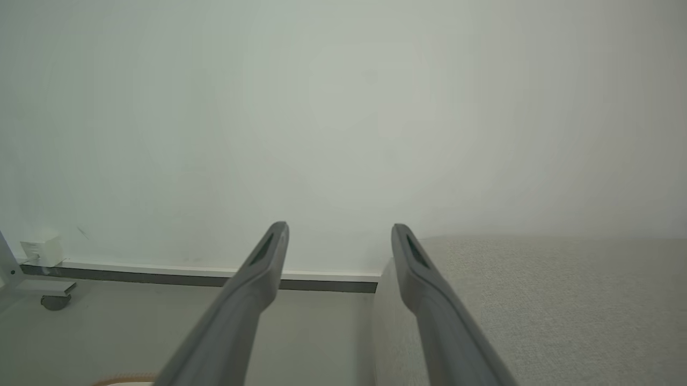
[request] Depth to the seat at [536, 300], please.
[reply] 30.2 centimeters
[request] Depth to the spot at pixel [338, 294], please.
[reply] 80.7 centimeters
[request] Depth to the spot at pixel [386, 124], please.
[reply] 60.5 centimeters
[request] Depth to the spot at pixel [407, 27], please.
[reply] 52.3 centimeters
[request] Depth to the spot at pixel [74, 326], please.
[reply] 66.2 centimeters
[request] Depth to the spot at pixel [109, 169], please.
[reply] 67.1 centimeters
